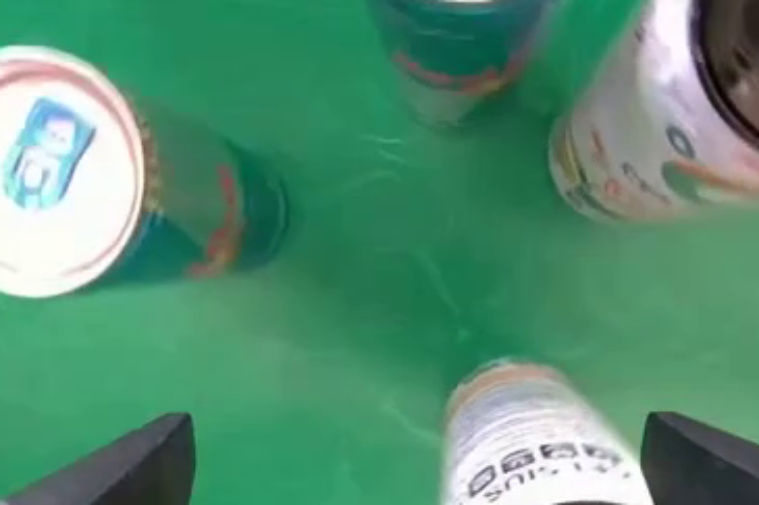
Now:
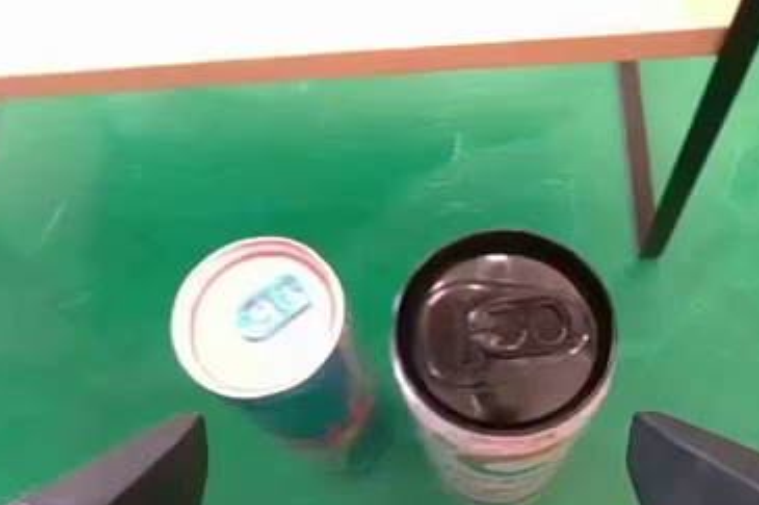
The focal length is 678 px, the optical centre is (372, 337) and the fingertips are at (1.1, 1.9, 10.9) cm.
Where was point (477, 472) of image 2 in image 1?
[666, 189]
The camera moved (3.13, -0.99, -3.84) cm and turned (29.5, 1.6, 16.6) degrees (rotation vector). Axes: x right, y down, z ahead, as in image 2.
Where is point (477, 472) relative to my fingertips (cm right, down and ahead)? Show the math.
Match in image 1: (666, 189)
Lens distortion: small
Without the rotation = (666, 189) rotated by (-29.5, -1.6, -16.6) degrees = (639, 465)
Parallax in x = 639 - 477 = 162 px
Pixels from centre = 639 - 372 = 267 px
Depth = (focal length × move right - pixels from centre × move ahead) / parallax = (678 × 3.13 - 267 × (-3.84)) / 162 = (2122.14 - (-1025.28)) / 162 = 3147.42 / 162 = 19.4 cm
Right of the camera = (x - centre x) × depth / focal length = (477 - 372) × 19.4 / 678 = 3.0 cm
Down from the camera = (y - centre y) × depth / focal length = (472 - 337) × 19.4 / 678 = 3.9 cm
Offset = (right, down, depth) - fingertips = (3.0, 3.9, 19.4) - (1.1, 1.9, 10.9) = (1.9, 2.0, 8.5) cm
Between the fingers? no
